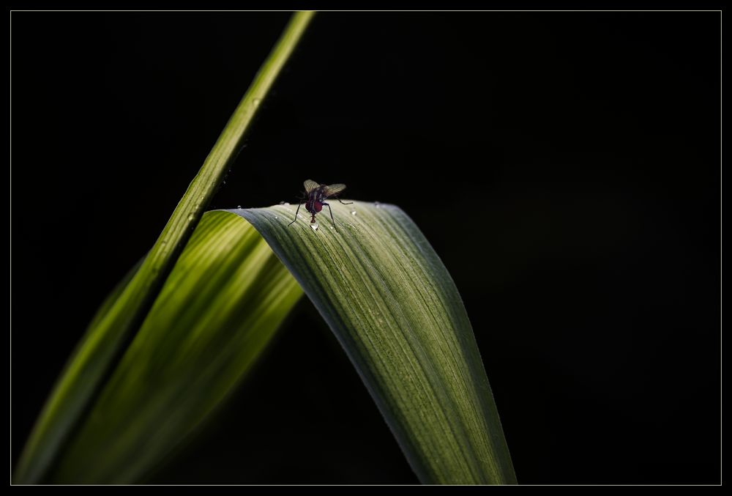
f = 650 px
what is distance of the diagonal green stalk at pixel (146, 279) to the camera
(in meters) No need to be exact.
0.07 m.
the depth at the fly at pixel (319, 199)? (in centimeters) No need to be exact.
8 cm.
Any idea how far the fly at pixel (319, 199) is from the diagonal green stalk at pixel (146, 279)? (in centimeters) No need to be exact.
2 cm.
